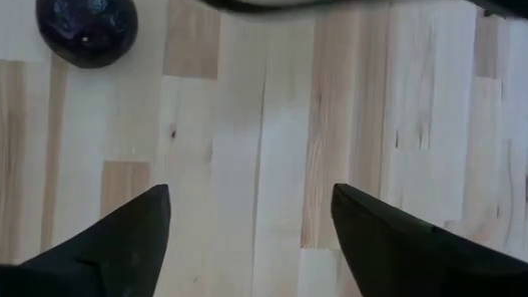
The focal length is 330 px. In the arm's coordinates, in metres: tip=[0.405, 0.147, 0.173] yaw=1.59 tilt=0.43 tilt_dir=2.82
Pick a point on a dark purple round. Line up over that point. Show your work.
Dark purple round: at (84, 6)
Where the gripper would land: (203, 174)
Offset right in the image ~ -0.084 m
Offset up in the image ~ 0.113 m
Image right, in the arm's axes = (cos(yaw), sin(yaw)) = (cos(1.59), sin(1.59)) = (-0.019, 1.000)
Image up, in the arm's axes = (-sin(yaw), cos(yaw)) = (-1.000, -0.019)
Move = offset right * image right + offset up * image up = -0.084 * (-0.019, 1.000) + 0.113 * (-1.000, -0.019) = (-0.111, -0.086) m
New position = tip + move = (0.405, 0.147) + (-0.111, -0.086) = (0.294, 0.061) m
Distance to move = sqrt((-0.111)**2 + (-0.086)**2) = 0.140 m
Lined up before the move (within 0.02 m)? 0.140 >= 0.02, so no
